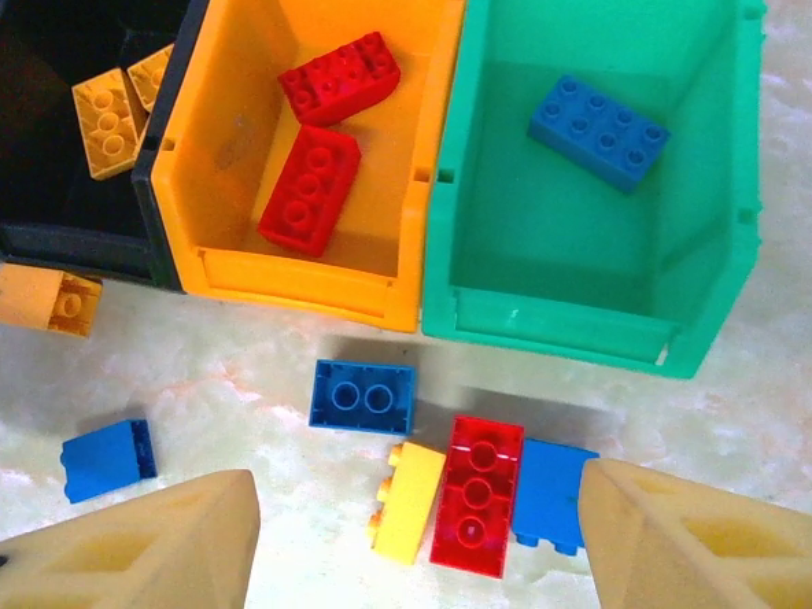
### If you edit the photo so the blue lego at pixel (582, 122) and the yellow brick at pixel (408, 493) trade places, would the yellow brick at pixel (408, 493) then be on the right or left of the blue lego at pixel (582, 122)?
Right

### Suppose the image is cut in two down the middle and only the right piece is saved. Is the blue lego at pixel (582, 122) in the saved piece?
Yes

